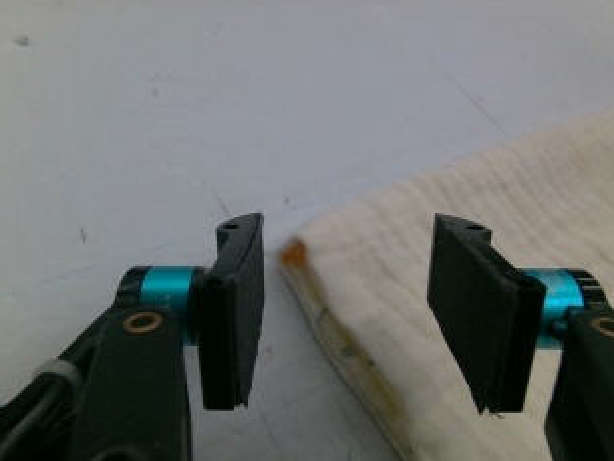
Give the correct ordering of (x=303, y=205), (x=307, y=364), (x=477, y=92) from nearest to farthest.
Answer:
(x=307, y=364) < (x=303, y=205) < (x=477, y=92)

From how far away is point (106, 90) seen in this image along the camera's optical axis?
167 mm

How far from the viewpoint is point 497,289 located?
0.073 meters

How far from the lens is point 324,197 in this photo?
0.159m

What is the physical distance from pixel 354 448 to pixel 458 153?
0.439 feet

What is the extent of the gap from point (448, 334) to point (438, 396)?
3.7 cm

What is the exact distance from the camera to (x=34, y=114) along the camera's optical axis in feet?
0.501

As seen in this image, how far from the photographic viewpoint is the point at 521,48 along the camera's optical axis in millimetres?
271

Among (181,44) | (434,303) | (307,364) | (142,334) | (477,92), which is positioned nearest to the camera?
(142,334)

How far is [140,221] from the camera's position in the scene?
0.446ft

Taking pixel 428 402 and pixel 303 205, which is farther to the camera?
pixel 303 205

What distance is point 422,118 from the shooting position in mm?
203

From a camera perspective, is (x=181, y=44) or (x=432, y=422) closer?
(x=432, y=422)

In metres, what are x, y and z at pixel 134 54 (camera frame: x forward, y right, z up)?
(0.184, -0.074, 0.076)

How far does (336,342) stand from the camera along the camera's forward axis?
0.407 feet

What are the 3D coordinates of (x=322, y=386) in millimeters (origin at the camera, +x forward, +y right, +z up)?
(118, 4, -43)

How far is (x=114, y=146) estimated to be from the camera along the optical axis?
0.498 ft

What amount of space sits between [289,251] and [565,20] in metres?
0.310

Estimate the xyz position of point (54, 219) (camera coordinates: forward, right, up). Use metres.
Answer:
(0.130, -0.077, 0.003)

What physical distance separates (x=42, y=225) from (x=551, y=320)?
0.134m

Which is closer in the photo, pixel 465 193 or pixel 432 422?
pixel 432 422

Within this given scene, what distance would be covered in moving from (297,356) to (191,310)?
0.053 m

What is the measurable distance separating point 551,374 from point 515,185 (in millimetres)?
87
